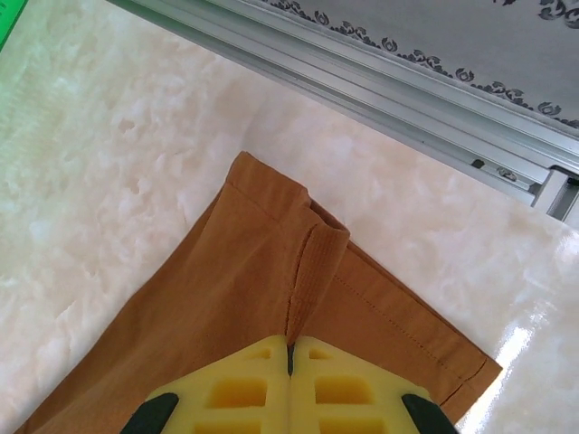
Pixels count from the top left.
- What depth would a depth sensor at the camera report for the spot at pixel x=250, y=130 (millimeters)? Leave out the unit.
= 249
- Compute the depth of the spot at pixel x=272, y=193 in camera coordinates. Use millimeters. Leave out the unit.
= 233
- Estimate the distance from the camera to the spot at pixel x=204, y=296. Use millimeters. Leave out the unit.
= 235
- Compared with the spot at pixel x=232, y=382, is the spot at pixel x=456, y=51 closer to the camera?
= no
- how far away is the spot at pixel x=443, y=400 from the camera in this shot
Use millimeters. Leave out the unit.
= 200
